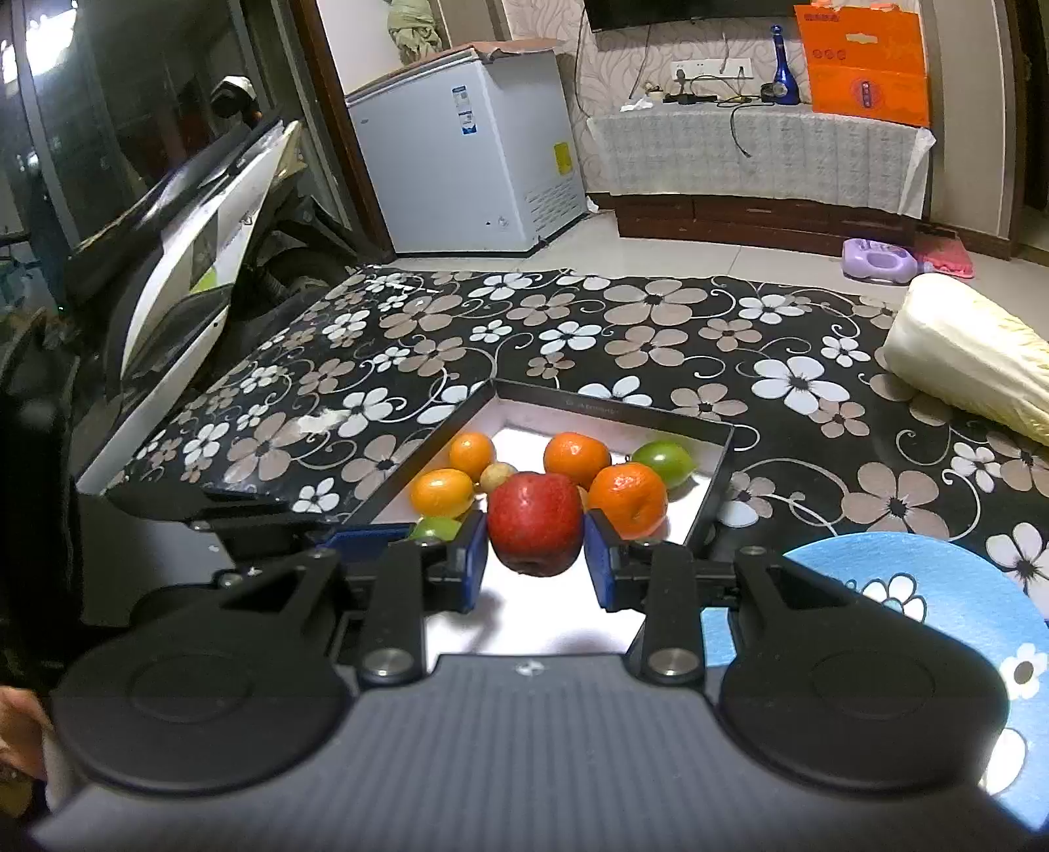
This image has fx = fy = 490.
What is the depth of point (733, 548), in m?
0.238
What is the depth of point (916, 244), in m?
1.269
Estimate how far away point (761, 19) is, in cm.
126.4
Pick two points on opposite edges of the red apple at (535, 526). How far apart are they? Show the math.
True size: about 3.2 cm
Edge pixels: (535, 472), (535, 577)
Apparent size = 577 - 472 = 105 px
